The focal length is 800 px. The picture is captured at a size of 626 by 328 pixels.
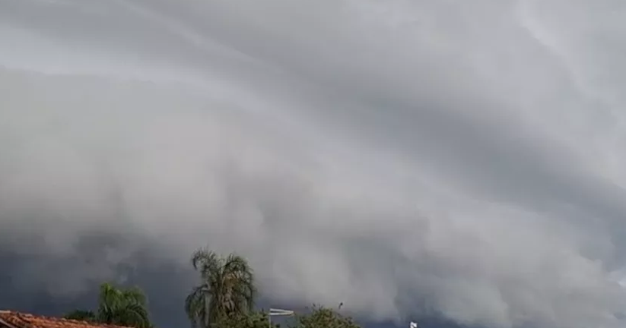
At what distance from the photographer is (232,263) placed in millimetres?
49032

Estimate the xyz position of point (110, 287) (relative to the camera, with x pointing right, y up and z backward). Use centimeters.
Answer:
(-1021, -625, -4056)

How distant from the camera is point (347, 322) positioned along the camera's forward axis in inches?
1614

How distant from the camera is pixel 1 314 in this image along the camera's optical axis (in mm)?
21437

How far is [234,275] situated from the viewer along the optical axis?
48.9 m

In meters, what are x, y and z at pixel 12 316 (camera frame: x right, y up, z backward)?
(-7.94, -4.06, -21.30)

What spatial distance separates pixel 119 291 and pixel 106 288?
2.06 ft

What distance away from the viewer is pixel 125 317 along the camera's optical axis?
4025 centimetres

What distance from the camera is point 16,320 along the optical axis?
21.1 metres

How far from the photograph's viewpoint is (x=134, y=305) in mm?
40657

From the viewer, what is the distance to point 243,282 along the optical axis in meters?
49.0

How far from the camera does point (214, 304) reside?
160 ft

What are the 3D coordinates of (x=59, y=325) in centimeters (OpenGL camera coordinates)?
(-688, -440, -2184)
